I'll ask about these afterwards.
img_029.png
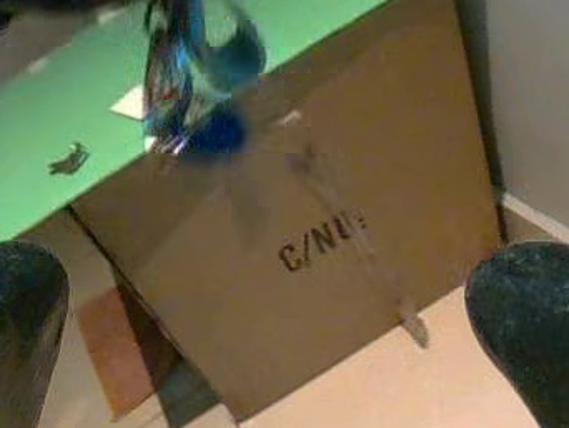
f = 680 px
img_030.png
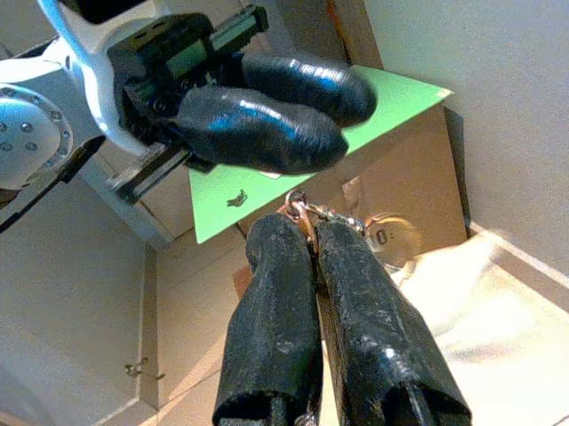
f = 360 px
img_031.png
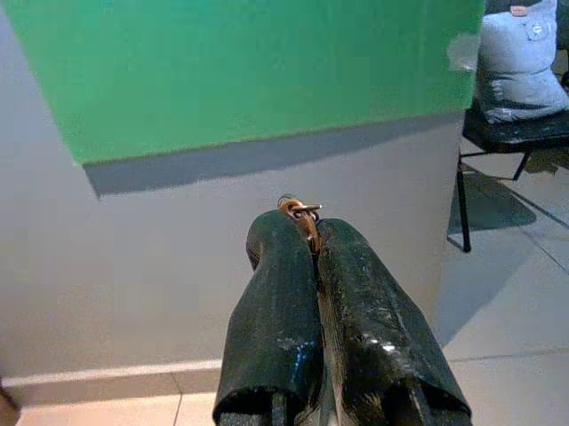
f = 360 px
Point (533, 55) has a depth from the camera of 100.5 cm.
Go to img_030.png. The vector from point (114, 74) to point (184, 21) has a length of 3.8 cm.
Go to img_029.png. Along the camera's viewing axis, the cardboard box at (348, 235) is 90.8 cm out.
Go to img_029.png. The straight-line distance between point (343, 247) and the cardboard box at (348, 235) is 1.9 cm.
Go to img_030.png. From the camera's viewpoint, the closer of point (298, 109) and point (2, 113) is point (298, 109).
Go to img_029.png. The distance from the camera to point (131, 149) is 75.6 cm.
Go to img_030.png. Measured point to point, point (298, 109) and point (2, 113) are 16.7 cm apart.
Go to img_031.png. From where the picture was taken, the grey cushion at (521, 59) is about 100.5 cm away.
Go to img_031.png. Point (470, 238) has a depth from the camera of 114.4 cm.
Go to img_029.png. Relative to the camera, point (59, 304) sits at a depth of 9.7 cm.
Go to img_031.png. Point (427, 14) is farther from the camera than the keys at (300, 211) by 35.5 cm.
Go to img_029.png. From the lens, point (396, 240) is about 93.8 cm away.
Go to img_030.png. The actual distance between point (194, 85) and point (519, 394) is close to 86.5 cm.
